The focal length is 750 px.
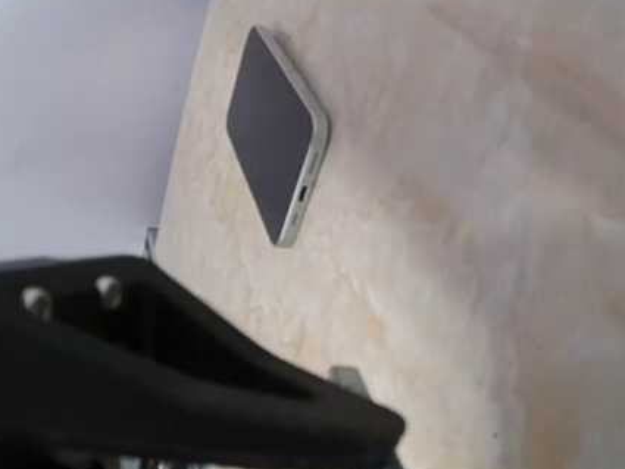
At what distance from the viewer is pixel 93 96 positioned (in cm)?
68.5

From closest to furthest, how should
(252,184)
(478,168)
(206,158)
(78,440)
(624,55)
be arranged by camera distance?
(78,440)
(624,55)
(478,168)
(252,184)
(206,158)

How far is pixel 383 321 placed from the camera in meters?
0.265

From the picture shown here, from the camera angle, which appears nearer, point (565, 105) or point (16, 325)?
point (16, 325)

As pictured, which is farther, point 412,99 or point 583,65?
point 412,99

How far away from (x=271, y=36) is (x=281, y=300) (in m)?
0.160

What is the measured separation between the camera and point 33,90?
66.5cm

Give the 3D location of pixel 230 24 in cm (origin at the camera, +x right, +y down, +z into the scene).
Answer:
(-6.2, -15.8, 55.4)

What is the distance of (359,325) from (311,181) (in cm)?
8.7

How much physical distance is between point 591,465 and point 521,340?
41 mm

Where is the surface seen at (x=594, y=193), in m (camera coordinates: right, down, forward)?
(0.067, -0.010, 0.172)

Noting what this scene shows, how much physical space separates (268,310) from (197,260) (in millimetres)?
173

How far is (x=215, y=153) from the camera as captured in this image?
1.755ft

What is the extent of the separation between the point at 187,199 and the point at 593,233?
0.466 meters

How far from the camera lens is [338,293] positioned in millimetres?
304

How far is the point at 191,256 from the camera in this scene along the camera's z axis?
0.567 metres

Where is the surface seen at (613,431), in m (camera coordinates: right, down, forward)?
(0.067, 0.043, 0.155)

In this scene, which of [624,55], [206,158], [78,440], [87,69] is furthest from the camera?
[87,69]

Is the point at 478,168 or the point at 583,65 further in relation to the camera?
the point at 478,168

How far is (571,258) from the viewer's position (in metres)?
0.177

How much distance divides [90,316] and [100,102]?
0.592m

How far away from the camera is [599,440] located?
6.25 inches

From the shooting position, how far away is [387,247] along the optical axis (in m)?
0.268
